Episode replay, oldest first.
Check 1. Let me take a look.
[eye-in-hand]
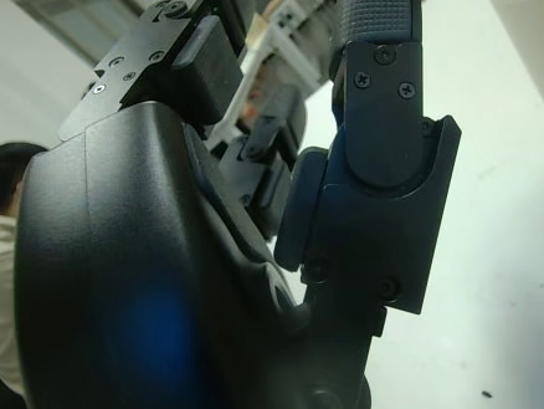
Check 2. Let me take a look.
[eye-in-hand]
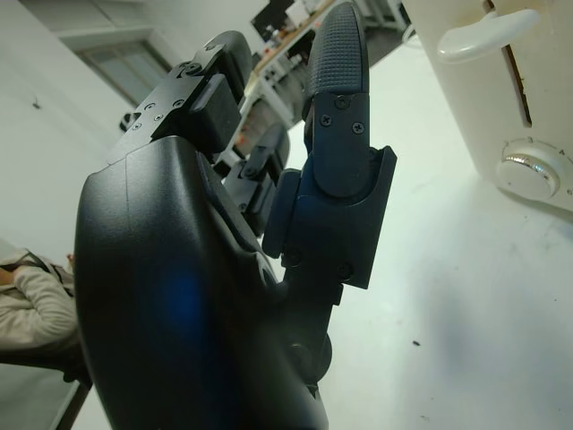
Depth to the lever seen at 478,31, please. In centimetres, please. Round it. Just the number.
10
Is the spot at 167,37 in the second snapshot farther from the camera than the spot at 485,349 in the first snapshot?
Yes.
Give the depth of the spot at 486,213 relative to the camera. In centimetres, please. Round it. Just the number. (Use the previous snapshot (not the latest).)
21
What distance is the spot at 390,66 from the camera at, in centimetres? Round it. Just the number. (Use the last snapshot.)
49
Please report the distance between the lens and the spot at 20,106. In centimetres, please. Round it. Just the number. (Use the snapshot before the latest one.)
232
